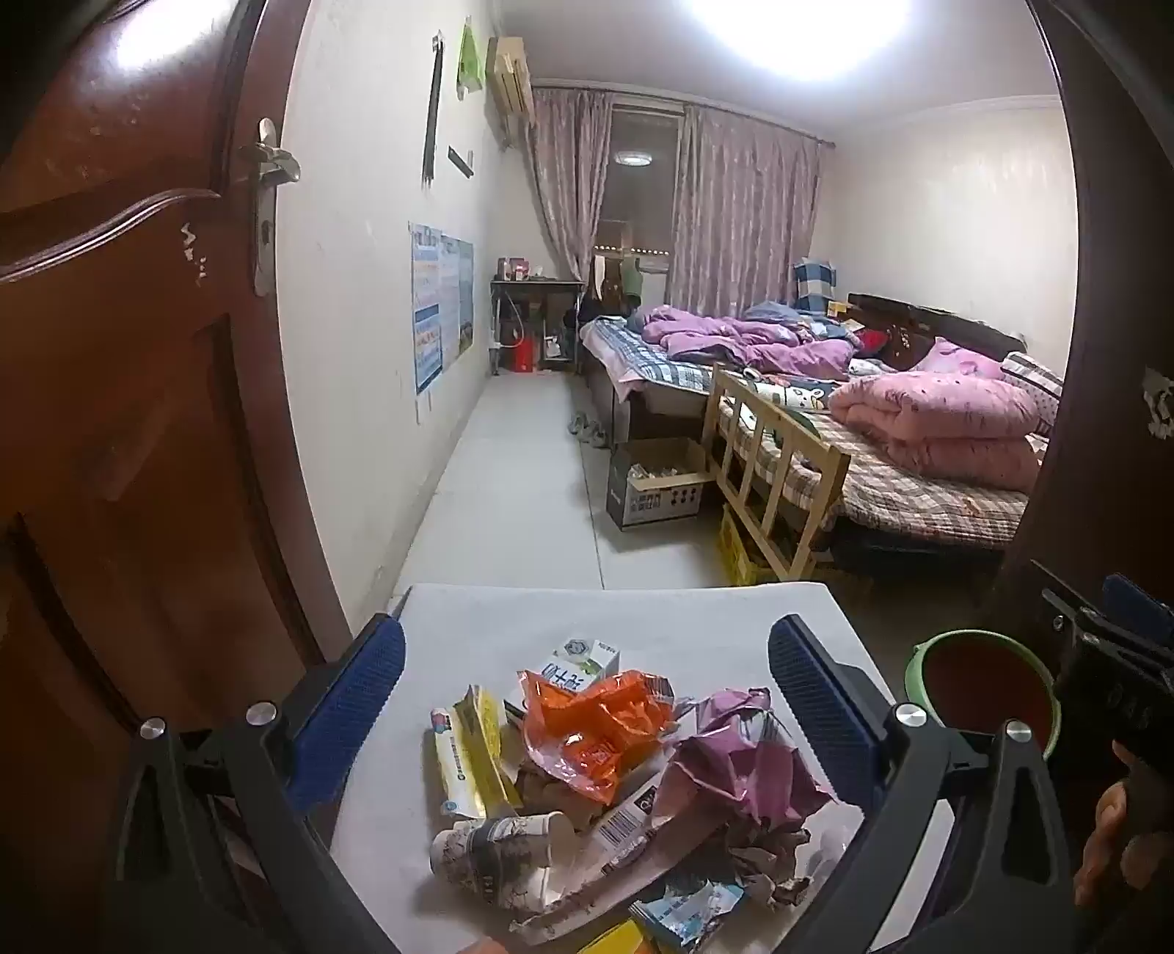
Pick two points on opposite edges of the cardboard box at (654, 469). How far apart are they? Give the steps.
Actual size ≈ 26.8 cm
Edge pixels: (649, 439), (664, 519)
Apparent size = sqrt((664 - 649)^2 + (519 - 439)^2) = 81 px
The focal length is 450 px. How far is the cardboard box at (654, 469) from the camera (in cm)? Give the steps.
Depth = focal length * actual size / apparent size = 450 * 26.8 / 81 = 148.9 cm
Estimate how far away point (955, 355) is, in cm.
176.4
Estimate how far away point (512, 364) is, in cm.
328.2
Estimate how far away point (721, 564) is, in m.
1.32
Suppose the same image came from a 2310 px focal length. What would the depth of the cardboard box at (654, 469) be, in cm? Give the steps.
Depth = focal length * actual size / apparent size = 2310 * 26.8 / 81 = 764.3 cm
